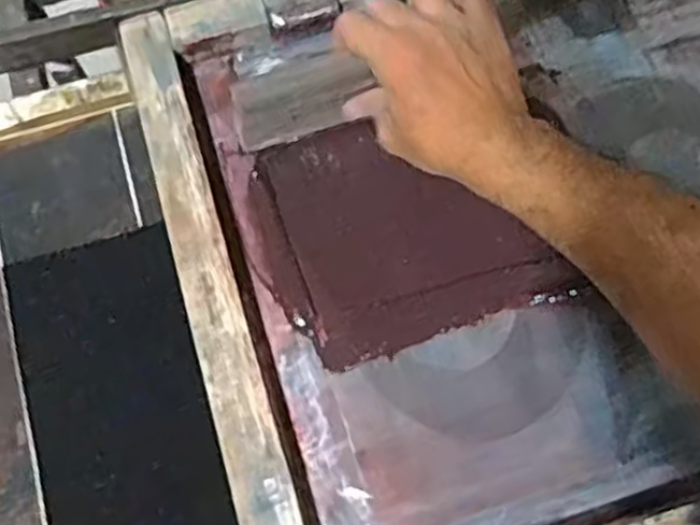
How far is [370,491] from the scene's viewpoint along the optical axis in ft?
1.698

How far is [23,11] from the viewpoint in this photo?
0.657 m

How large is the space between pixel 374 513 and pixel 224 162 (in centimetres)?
26.3

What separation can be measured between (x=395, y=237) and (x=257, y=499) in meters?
0.198

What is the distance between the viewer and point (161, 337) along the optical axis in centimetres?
55.8

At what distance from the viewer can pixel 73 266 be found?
0.560 meters

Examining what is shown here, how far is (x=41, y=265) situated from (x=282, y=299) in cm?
17.3

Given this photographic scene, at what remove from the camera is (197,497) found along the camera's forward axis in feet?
1.773

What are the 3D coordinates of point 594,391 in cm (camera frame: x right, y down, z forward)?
(16.3, 8.5, 53.3)

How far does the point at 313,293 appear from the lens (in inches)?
21.68

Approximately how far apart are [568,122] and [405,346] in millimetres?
214

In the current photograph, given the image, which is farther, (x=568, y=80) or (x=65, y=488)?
(x=568, y=80)

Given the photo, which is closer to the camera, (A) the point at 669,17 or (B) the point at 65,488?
(B) the point at 65,488

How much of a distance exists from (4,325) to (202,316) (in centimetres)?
14.8

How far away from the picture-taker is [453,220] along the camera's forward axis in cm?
56.4

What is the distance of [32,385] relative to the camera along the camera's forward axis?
21.37 inches

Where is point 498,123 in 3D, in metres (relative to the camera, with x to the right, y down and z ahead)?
(0.080, -0.076, 0.419)

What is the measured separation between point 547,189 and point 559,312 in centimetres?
17.7

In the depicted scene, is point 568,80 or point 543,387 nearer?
point 543,387

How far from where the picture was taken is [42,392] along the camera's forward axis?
1.780 ft

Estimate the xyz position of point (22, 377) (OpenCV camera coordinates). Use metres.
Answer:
(-0.222, 0.076, 0.543)
